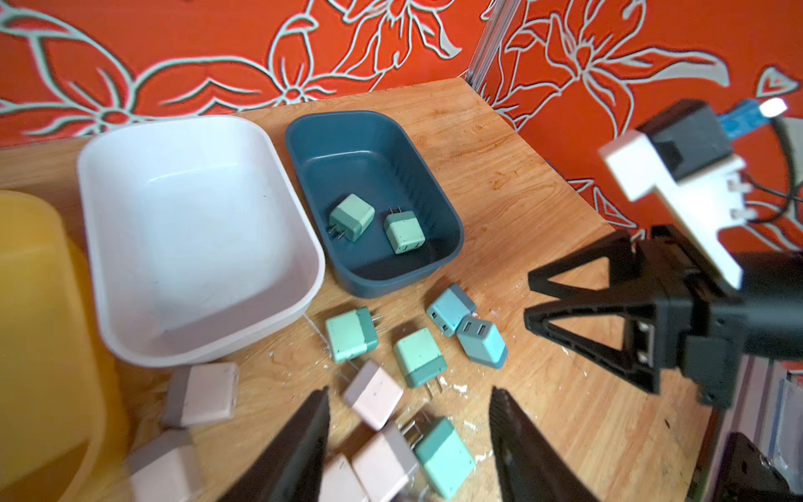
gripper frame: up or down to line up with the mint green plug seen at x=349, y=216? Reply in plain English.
The gripper should go down.

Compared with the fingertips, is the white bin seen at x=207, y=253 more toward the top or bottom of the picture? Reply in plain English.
The white bin seen at x=207, y=253 is nearer the top of the picture than the fingertips.

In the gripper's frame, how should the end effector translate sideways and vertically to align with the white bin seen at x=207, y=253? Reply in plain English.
Move the gripper 21.5 cm left and 5.9 cm down.

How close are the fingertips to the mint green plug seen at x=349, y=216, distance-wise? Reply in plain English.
Distance is 27.5 cm.

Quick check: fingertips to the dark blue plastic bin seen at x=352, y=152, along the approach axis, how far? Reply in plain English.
Something like 38.9 cm.

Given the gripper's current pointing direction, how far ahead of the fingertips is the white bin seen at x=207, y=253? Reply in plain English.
20.5 cm from the fingertips.

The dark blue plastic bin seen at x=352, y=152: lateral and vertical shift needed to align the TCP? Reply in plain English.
Go 8.2 cm left and 0.8 cm up.

